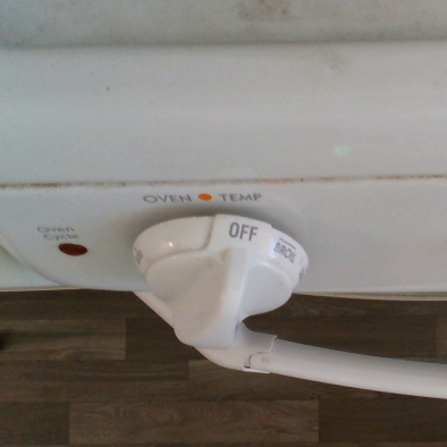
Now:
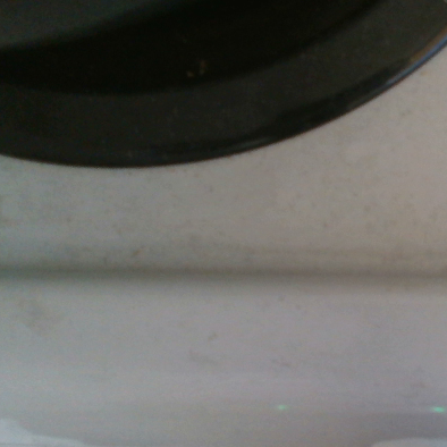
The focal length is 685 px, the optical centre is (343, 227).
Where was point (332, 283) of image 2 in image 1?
out of view
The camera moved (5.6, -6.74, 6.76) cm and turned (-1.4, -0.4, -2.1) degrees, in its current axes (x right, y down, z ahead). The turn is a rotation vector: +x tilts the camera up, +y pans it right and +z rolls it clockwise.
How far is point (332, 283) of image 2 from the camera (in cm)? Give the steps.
Match in image 1: out of view, so can't triangulate
Depth by eye ≈ 12.9 cm
